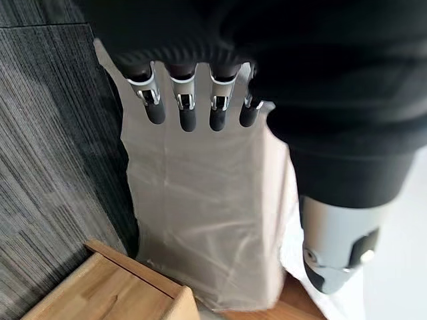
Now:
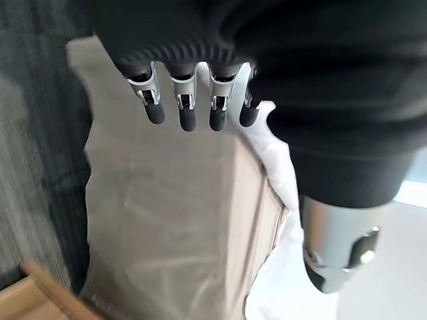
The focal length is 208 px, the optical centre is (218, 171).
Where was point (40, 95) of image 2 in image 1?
[63, 91]
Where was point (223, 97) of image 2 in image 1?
on the gripper
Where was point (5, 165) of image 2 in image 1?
[52, 163]
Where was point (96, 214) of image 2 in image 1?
[139, 194]
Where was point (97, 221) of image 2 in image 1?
[141, 200]
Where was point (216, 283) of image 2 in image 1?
[255, 238]
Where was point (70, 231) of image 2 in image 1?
[117, 210]
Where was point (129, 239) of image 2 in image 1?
[173, 211]
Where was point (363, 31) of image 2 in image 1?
on the gripper
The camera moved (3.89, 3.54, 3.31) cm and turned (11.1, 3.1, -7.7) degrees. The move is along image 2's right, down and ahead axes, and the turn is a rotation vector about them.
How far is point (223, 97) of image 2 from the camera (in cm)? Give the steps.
Same point in image 1: it moves with the camera, so can't triangulate
Estimated depth: about 15.1 cm
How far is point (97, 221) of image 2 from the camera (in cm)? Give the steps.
Same point in image 1: (141, 200)
Lens distortion: small
With the camera's turn undone = (141, 200) rotated by (-11.1, -3.1, 7.7) degrees = (118, 231)
Parallax in x = 118 - 97 = 21 px
Pixels from centre = 118 - 218 = -100 px
Depth = (focal length * move right - pixels from centre * move ahead) / parallax = (208 * 3.89 - (-100) * 3.31) / 21 = (809.12 - (-331)) / 21 = 1140.12 / 21 = 54.3 cm
